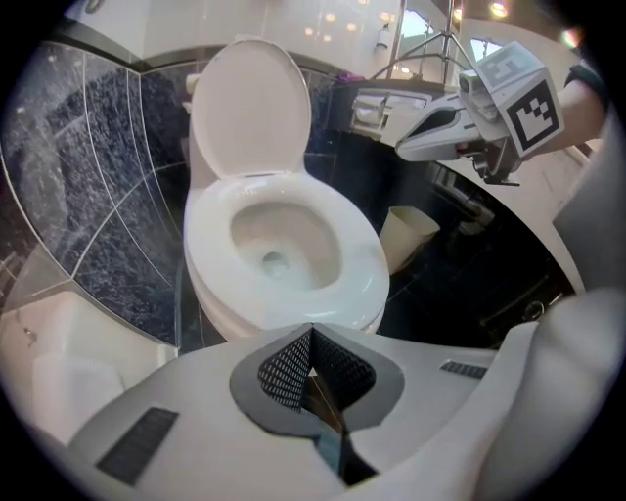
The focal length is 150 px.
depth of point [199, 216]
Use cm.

25.3 cm

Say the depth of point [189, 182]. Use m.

0.536 m

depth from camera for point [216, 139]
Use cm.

31.4 cm

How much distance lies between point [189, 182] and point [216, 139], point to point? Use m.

0.370 m

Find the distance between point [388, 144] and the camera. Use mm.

401 mm

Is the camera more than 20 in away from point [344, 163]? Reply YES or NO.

YES

